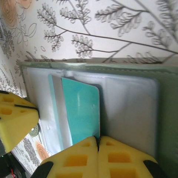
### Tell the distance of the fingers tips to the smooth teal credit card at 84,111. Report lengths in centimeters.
2.2 cm

